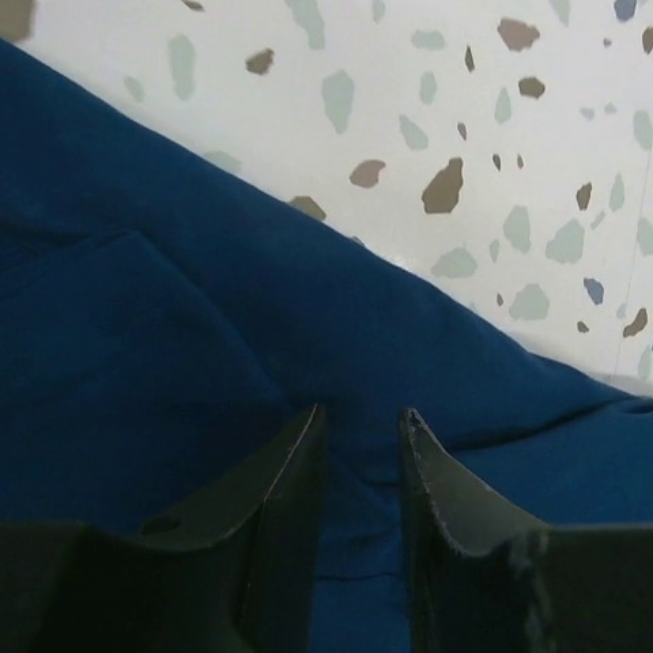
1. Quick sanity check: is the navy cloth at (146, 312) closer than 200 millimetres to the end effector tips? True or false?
True
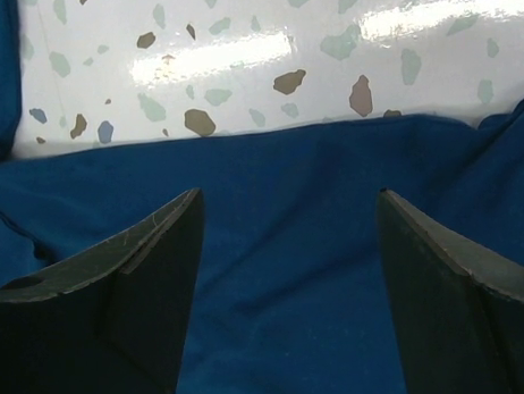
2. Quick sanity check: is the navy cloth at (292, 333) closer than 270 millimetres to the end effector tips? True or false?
True
